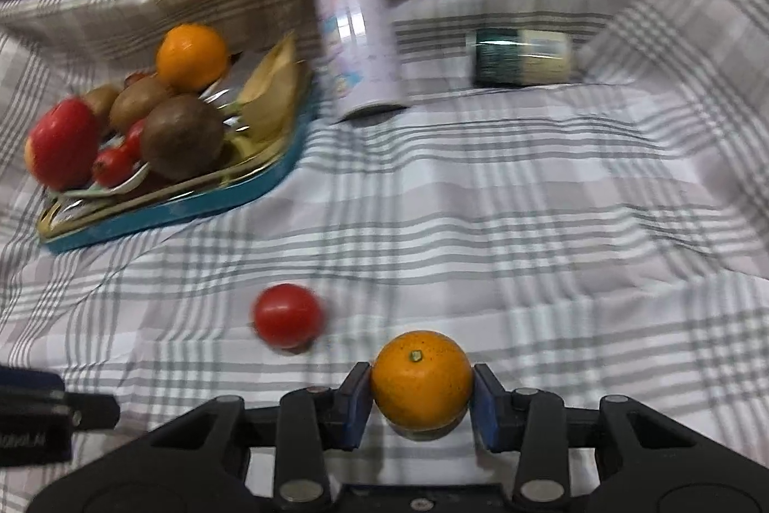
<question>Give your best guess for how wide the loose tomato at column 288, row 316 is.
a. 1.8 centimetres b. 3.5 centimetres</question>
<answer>b</answer>
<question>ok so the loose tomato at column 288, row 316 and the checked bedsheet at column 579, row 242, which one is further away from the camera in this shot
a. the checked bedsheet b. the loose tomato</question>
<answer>a</answer>
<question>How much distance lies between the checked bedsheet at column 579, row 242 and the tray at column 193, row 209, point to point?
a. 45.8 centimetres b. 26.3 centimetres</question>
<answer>b</answer>
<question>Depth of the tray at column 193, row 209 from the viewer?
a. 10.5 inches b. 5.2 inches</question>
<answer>a</answer>
